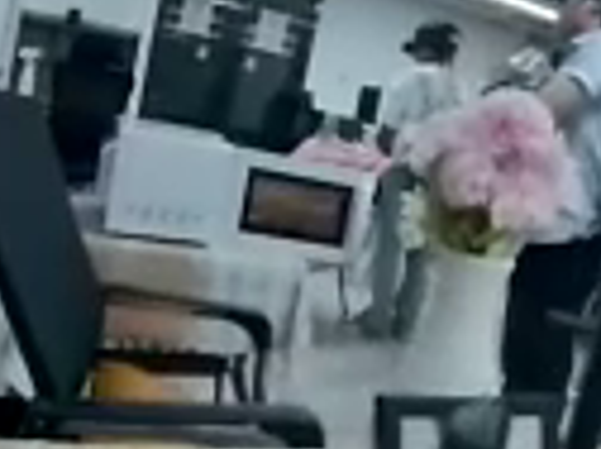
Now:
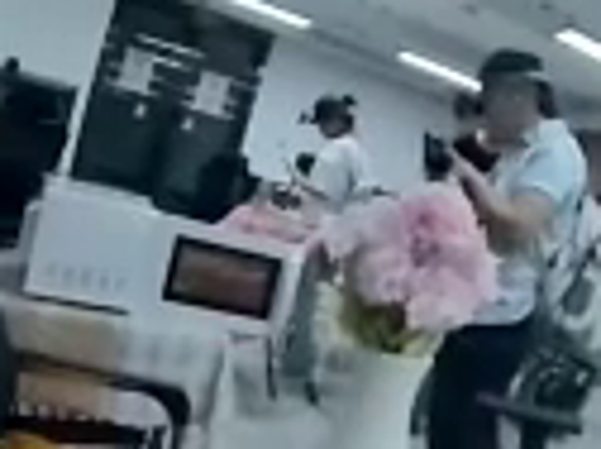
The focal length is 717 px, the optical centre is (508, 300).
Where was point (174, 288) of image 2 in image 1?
[249, 220]
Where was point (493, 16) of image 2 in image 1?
out of view
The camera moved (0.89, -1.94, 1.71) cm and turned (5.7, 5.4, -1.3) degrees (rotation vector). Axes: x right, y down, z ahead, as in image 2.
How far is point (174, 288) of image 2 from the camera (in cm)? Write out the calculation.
In image 1: (249, 220)
Lens distortion: too large to triangulate
Depth: about 162.0 cm
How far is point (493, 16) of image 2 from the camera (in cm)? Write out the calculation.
In image 1: out of view, so can't triangulate
Depth: about 498.9 cm
